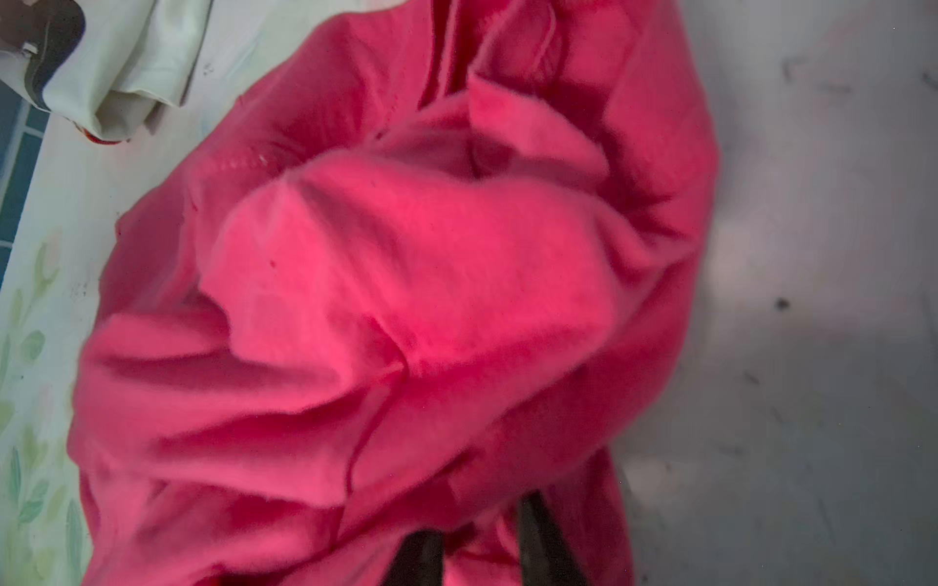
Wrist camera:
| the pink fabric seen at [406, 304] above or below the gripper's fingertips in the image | Above |
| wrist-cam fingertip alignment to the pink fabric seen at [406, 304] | Left: 1.5 cm / up: 5.3 cm |
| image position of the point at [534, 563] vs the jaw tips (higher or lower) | Lower |
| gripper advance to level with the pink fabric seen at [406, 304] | 0.8 cm |
